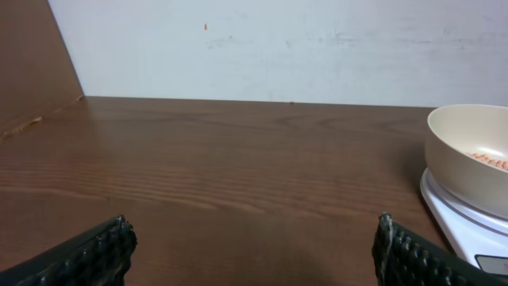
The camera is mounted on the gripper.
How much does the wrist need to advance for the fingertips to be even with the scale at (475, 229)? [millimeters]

127 millimeters.

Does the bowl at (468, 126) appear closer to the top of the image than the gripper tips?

Yes.

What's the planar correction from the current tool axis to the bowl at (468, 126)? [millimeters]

286 millimeters to the right; 58 millimeters down.

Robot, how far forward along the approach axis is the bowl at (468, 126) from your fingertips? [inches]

9.7 inches.

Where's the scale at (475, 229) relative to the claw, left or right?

Right.

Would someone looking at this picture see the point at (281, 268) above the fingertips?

No.

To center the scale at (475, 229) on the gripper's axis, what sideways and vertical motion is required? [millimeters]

227 millimeters to the right; 124 millimeters down.

